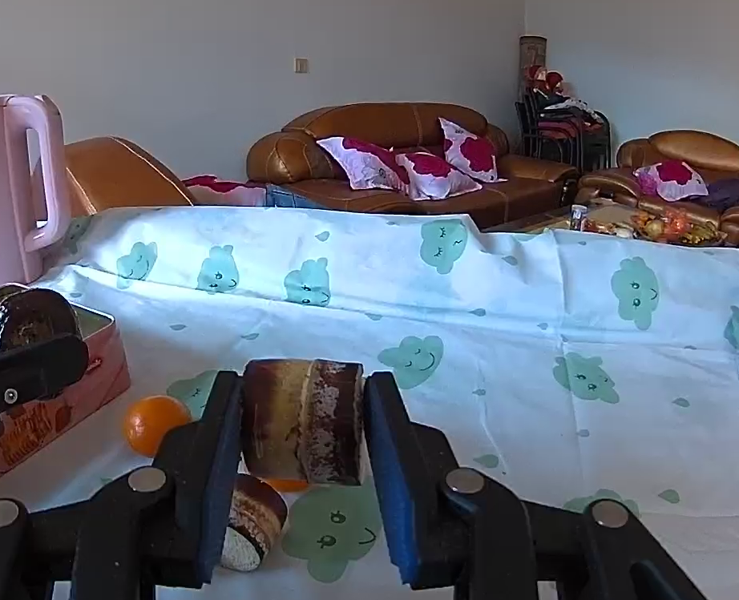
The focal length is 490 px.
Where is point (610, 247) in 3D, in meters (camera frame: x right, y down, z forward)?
(0.216, -0.042, 0.400)

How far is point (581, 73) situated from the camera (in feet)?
12.195

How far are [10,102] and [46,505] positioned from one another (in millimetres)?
407

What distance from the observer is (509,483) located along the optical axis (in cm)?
23.3

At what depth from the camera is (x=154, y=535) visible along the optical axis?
0.067 metres

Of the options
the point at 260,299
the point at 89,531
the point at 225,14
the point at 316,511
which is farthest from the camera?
the point at 225,14

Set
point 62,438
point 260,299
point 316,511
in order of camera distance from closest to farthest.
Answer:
point 316,511 < point 62,438 < point 260,299

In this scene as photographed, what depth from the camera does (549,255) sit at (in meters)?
0.404

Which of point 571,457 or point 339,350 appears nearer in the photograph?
point 571,457

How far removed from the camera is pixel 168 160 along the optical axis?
2.286 metres

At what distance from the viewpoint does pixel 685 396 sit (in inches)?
11.42

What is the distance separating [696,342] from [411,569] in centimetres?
38.6

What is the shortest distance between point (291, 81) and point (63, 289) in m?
2.540

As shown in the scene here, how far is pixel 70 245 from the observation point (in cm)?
49.4

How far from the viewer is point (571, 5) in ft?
11.694

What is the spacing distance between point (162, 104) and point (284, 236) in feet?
7.106

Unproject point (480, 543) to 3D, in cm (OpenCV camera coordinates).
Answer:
(1.8, 3.7, 6.7)

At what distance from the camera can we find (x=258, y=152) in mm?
2503

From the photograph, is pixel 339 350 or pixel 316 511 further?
pixel 339 350

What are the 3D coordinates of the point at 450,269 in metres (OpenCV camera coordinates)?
(0.069, -0.025, 0.413)

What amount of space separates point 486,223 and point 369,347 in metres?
2.320

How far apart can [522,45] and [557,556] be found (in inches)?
189.54

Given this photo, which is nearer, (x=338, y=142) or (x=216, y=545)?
(x=216, y=545)
